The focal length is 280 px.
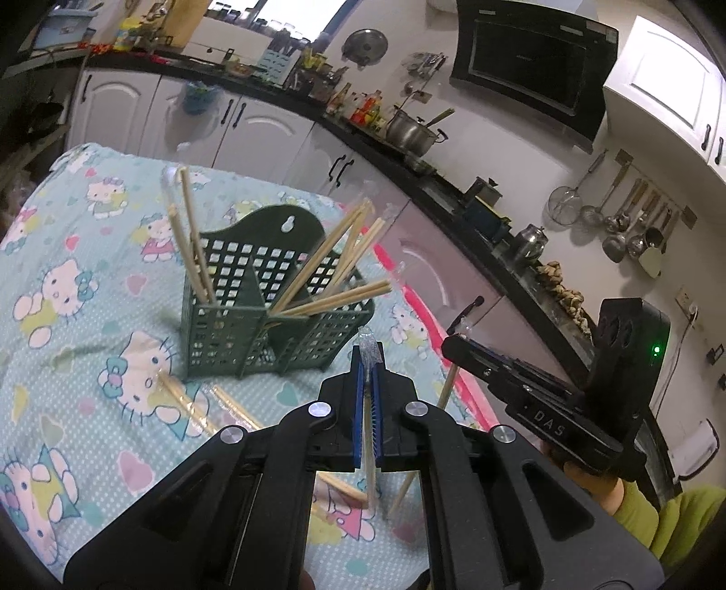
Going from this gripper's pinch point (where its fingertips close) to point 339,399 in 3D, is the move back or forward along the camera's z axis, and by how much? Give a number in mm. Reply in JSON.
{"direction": "back", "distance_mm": 44}

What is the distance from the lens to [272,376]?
285 millimetres

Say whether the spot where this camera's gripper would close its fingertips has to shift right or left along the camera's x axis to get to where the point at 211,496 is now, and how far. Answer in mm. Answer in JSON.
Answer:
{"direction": "left", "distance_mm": 35}

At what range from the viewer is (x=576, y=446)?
9.7 cm

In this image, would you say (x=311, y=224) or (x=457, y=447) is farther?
(x=311, y=224)

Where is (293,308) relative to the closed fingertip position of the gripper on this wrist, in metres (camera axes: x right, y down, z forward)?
(-0.062, -0.017, 0.117)

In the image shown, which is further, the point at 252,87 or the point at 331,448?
the point at 252,87

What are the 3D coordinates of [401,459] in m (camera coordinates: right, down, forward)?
(0.011, 0.047, 0.066)

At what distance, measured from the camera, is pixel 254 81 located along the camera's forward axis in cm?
110.5

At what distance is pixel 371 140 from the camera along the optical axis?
1.011m

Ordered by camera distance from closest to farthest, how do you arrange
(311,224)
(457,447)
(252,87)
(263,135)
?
(457,447) → (311,224) → (252,87) → (263,135)

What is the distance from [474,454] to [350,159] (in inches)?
42.89

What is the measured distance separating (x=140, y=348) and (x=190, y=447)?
0.109 metres

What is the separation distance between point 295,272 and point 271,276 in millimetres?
28

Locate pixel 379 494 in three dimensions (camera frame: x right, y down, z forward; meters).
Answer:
(0.018, 0.213, 0.233)

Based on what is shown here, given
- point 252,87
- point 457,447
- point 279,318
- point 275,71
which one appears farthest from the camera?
point 275,71

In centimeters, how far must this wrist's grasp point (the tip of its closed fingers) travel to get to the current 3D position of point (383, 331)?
32.4

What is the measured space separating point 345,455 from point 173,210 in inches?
5.38

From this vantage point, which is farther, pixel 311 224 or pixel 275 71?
pixel 275 71

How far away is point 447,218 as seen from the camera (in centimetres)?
66.7

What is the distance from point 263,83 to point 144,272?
1498mm

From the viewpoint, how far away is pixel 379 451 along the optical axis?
0.223 ft

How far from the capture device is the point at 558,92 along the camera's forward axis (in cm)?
71.5

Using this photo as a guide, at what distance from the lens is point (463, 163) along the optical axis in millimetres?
1241

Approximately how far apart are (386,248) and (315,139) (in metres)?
0.777

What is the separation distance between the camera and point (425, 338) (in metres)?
0.498

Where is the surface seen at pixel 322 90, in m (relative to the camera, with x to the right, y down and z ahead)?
(-0.255, -1.261, 1.444)
